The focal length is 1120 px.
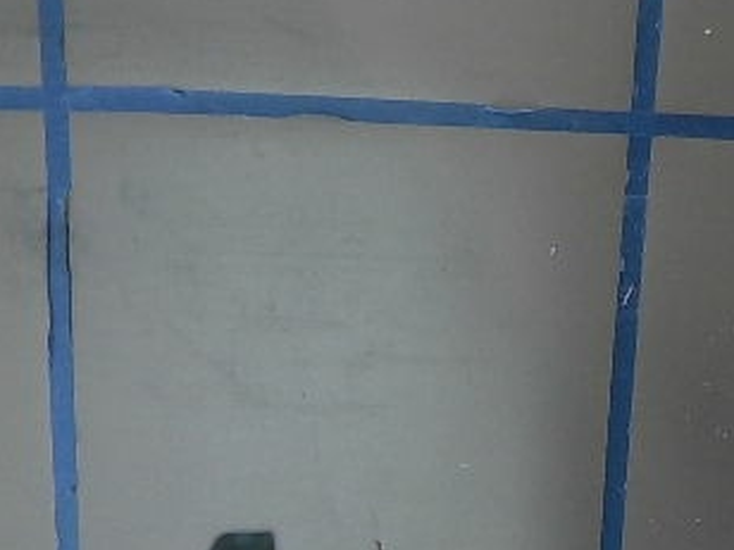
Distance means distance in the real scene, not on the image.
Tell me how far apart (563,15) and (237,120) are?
13.9 centimetres

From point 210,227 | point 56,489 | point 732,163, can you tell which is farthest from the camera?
point 56,489

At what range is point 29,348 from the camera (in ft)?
1.631

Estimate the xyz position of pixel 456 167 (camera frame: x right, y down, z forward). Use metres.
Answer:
(0.037, -0.044, 0.459)

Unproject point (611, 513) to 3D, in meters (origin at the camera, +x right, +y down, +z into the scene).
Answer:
(0.107, 0.105, 0.480)

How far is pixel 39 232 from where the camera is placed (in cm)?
48.6

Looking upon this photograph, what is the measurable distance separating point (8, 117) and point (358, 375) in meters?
0.177

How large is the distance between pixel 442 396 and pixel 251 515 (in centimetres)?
10.0

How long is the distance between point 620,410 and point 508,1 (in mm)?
179

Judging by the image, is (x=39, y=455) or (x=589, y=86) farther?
(x=39, y=455)

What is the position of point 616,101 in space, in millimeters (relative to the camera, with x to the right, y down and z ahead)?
(101, -71, 446)

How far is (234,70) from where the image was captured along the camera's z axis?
0.463 meters

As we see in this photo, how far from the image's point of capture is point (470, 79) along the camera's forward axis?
45.1 centimetres

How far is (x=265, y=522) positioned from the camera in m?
0.500

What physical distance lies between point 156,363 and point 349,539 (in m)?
0.113

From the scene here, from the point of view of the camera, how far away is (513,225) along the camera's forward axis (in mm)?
461

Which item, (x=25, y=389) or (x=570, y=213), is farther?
(x=25, y=389)

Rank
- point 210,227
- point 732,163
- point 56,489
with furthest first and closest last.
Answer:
point 56,489 > point 210,227 > point 732,163

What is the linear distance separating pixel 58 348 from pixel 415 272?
0.155 meters

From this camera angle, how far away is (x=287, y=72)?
1.510ft

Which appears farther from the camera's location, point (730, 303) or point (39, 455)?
point (39, 455)

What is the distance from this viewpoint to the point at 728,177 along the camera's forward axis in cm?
44.6

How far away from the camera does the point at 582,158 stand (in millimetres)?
452
